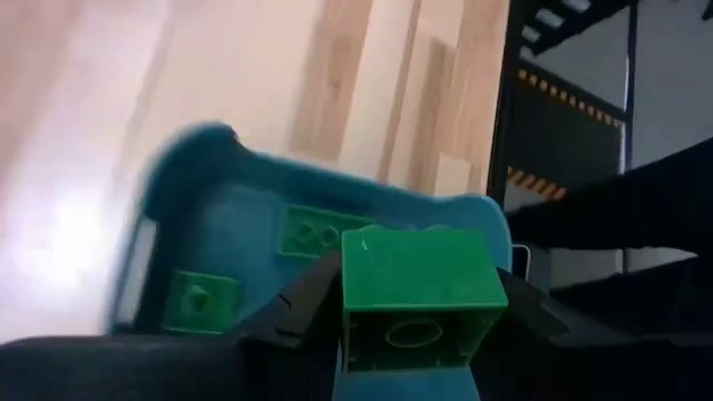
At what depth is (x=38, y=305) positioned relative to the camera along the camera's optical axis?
7.55 inches

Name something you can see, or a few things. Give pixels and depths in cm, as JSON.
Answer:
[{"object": "green block", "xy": [414, 292], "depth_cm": 7.0}]

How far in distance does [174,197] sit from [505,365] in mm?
181

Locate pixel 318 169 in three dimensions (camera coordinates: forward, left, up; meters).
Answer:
(0.211, 0.024, 0.020)

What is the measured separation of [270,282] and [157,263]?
0.221 feet

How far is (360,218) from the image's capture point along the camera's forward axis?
0.248m

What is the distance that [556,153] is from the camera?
1.418 m

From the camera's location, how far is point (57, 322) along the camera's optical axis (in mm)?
194

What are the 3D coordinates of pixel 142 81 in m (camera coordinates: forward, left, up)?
(0.223, 0.136, 0.076)

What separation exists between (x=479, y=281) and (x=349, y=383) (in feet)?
0.630

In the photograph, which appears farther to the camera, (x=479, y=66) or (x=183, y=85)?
(x=479, y=66)

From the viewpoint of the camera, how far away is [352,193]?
23.5 centimetres

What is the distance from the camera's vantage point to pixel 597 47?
5.164ft

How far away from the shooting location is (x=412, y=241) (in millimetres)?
79

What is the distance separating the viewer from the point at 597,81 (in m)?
1.548

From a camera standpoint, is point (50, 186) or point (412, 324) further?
point (50, 186)

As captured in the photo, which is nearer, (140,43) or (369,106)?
(140,43)

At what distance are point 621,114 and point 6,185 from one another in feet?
6.557
